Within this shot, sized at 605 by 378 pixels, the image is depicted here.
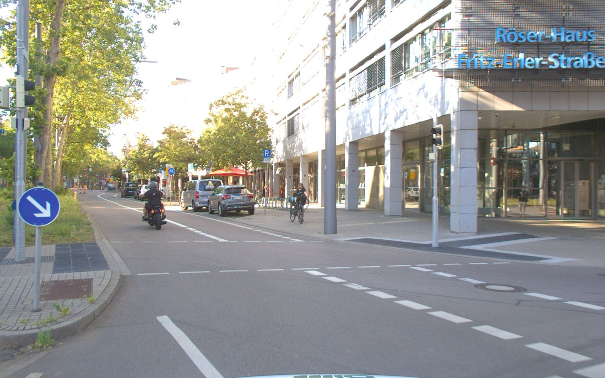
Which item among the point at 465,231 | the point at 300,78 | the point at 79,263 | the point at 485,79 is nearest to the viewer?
the point at 79,263

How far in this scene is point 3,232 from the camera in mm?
12299

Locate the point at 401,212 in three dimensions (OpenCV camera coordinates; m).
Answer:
(3.91, 1.04, 21.18)

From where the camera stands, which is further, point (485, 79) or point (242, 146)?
point (242, 146)

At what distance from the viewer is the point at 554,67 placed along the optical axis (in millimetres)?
16476

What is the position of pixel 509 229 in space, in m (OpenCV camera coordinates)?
(6.24, 1.27, 15.71)

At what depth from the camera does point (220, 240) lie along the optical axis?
1212 centimetres

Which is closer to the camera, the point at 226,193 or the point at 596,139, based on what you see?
the point at 596,139

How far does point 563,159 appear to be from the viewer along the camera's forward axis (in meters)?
25.3

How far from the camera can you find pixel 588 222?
680 inches

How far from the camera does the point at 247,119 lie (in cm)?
4349

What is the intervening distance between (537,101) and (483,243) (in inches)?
246

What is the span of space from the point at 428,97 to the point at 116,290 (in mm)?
15093

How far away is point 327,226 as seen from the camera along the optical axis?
56.2 feet

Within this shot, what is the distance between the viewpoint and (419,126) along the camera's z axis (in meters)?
24.1

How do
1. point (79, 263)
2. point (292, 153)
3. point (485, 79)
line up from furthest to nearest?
point (292, 153) → point (485, 79) → point (79, 263)

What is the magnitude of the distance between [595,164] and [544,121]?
3.07 meters

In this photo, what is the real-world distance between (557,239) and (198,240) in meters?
9.47

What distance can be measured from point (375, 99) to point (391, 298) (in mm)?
19051

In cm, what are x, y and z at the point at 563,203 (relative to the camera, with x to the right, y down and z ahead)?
(1270, 83, 2524)

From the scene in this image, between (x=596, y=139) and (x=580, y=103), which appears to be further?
(x=596, y=139)

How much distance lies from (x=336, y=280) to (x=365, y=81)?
19.9m

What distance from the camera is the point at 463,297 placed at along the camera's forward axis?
6.19m
